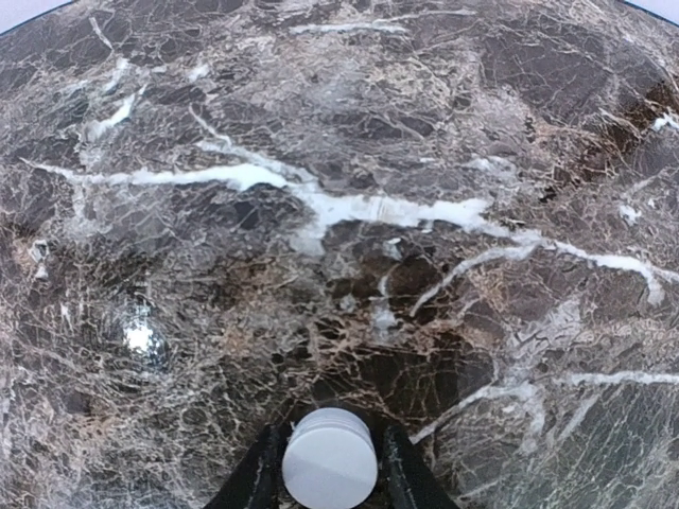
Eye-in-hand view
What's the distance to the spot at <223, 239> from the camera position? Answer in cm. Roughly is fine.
11

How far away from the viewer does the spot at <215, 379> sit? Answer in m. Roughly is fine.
0.10

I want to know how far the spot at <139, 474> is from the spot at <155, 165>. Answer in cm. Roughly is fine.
11

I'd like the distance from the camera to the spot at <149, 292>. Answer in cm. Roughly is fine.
11

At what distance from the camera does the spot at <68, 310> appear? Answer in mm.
108

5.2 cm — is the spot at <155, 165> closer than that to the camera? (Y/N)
N.

